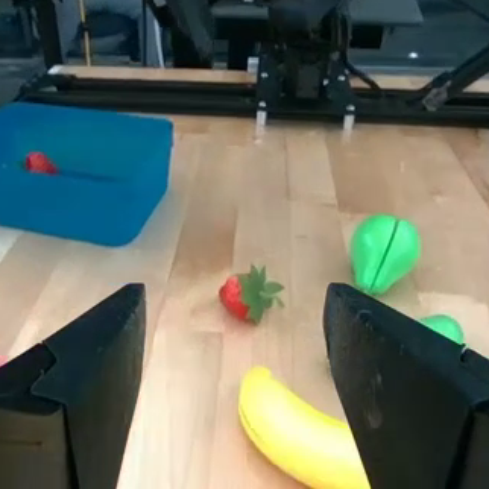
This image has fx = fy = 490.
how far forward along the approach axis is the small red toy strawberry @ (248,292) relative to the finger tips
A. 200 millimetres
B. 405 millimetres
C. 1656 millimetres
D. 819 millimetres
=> A.
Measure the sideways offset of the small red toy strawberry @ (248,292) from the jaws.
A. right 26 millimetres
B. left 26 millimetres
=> A.
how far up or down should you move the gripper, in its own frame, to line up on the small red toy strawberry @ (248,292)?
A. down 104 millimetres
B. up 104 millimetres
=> A.
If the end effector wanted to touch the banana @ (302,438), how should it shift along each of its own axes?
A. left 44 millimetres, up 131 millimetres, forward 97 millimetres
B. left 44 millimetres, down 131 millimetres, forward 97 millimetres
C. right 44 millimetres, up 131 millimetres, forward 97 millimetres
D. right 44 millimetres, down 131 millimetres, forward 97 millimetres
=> D.
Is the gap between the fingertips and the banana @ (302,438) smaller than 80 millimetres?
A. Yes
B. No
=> B.
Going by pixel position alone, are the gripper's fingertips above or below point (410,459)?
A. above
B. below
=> A.
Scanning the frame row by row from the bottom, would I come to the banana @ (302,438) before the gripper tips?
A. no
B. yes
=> B.
